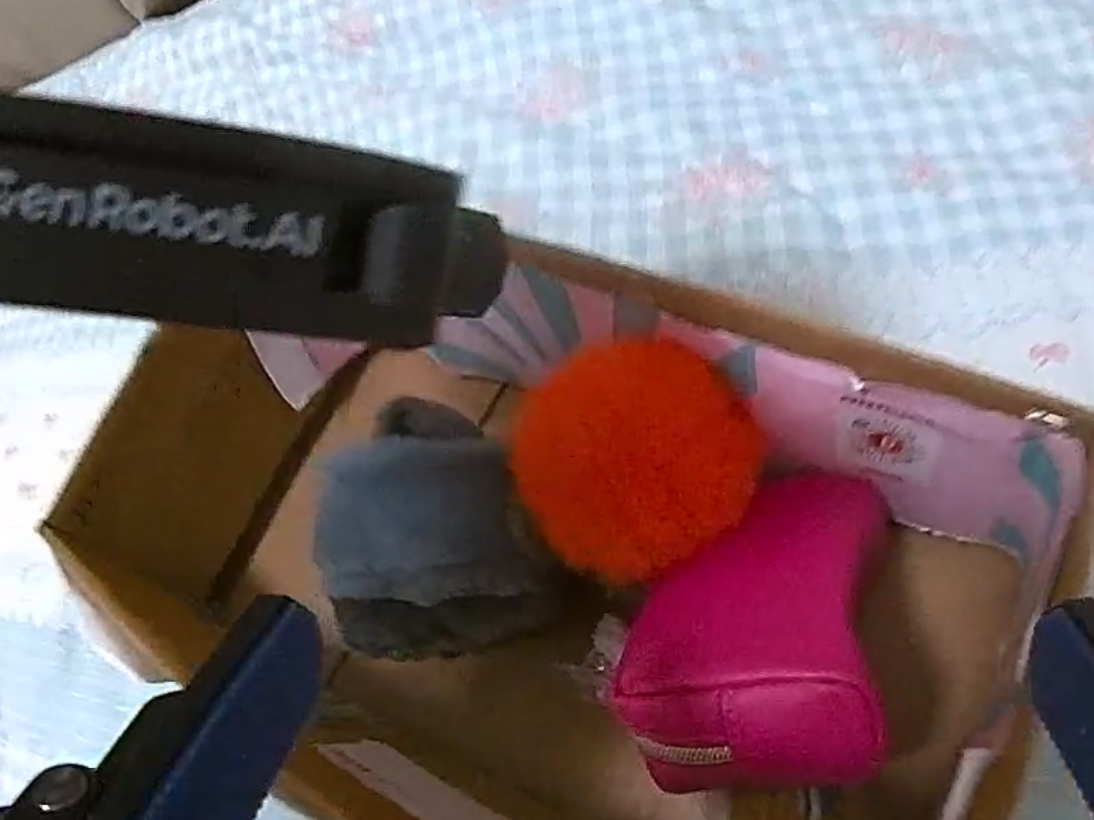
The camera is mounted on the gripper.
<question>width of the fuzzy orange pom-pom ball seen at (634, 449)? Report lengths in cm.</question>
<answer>~6.9 centimetres.</answer>
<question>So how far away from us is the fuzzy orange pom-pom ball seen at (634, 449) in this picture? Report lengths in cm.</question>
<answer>~23.2 centimetres.</answer>
